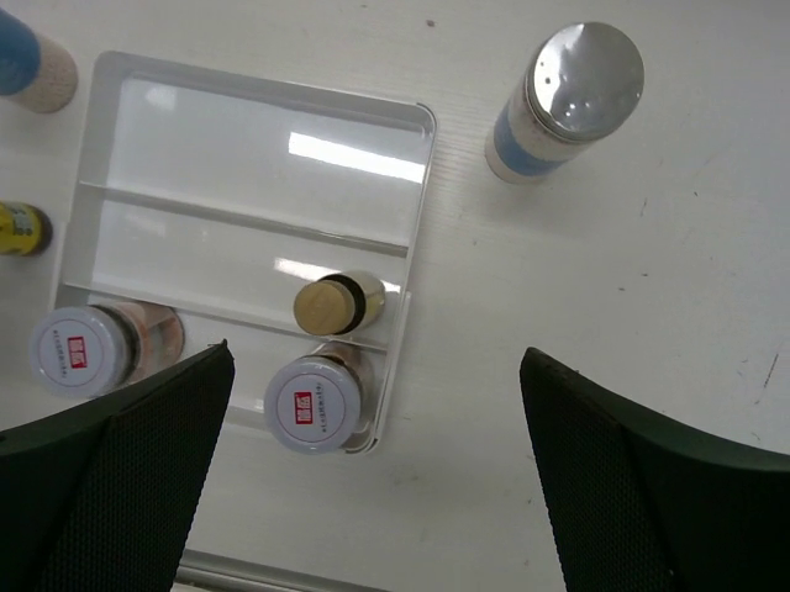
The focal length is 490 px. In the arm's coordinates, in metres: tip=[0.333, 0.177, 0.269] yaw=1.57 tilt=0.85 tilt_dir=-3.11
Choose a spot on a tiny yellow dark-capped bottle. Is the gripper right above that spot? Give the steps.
Tiny yellow dark-capped bottle: pixel (26, 227)
Spot straight below the gripper: (401, 312)
Error right in the image ≈ -0.298 m
Error up in the image ≈ 0.066 m
Image right, in the arm's axes = (cos(yaw), sin(yaw)) = (cos(1.57), sin(1.57)) = (0.001, 1.000)
Image up, in the arm's axes = (-sin(yaw), cos(yaw)) = (-1.000, 0.001)
Move = error right · image right + error up · image up = -0.298 · (0.001, 1.000) + 0.066 · (-1.000, 0.001) = (-0.066, -0.298) m
Goal = tip + move = (0.333, 0.177) + (-0.066, -0.298) = (0.267, -0.121) m
Length of the move = √((-0.066)² + (-0.298)²) = 0.305 m
Lined up (within 0.02 m)? 0.305 ≥ 0.02, so no
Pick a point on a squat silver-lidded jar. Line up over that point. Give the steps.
Squat silver-lidded jar: pixel (580, 86)
Spot straight below the gripper: (401, 312)
Error right in the image ≈ 0.096 m
Error up in the image ≈ 0.123 m
Image right, in the arm's axes = (cos(yaw), sin(yaw)) = (cos(1.57), sin(1.57)) = (0.001, 1.000)
Image up, in the arm's axes = (-sin(yaw), cos(yaw)) = (-1.000, 0.001)
Move = error right · image right + error up · image up = 0.096 · (0.001, 1.000) + 0.123 · (-1.000, 0.001) = (-0.123, 0.096) m
Goal = tip + move = (0.333, 0.177) + (-0.123, 0.096) = (0.210, 0.273) m
Length of the move = √((-0.123)² + 0.096²) = 0.156 m
Lined up to begin with (within 0.02 m)? 0.156 ≥ 0.02, so no
